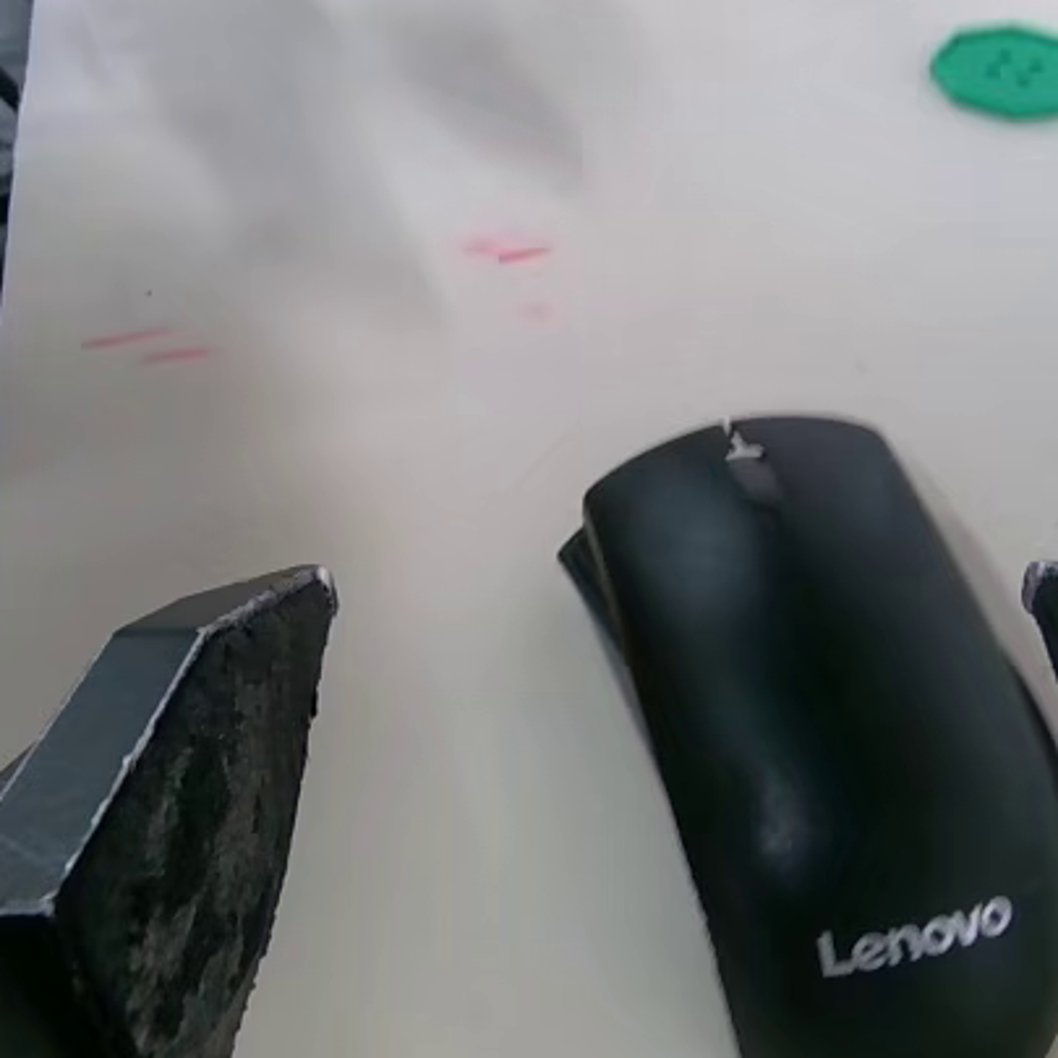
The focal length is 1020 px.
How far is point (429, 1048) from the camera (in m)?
0.146
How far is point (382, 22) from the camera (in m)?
0.333
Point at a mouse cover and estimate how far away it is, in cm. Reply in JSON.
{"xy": [834, 790], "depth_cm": 14.5}
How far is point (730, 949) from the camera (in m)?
0.144
